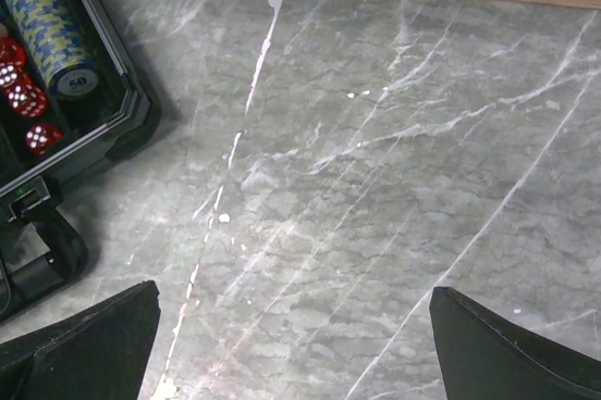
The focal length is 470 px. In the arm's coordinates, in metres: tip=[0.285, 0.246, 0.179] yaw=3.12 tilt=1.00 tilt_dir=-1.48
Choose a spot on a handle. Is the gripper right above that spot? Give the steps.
Handle: at (52, 271)
Spot straight below the gripper: (344, 294)
Gap right in the picture ≈ -0.197 m
Gap up in the picture ≈ 0.016 m
Picture right, in the arm's axes = (cos(yaw), sin(yaw)) = (cos(3.12), sin(3.12)) = (-1.000, 0.022)
Picture up, in the arm's axes = (-sin(yaw), cos(yaw)) = (-0.022, -1.000)
Move = gap right × picture right + gap up × picture up = -0.197 × (-1.000, 0.022) + 0.016 × (-0.022, -1.000) = (0.197, -0.020) m
Goal = tip + move = (0.285, 0.246) + (0.197, -0.020) = (0.482, 0.226) m
Length of the move = √(0.197² + (-0.020)²) = 0.198 m
Lined up (within 0.02 m)? 0.198 ≥ 0.02, so no
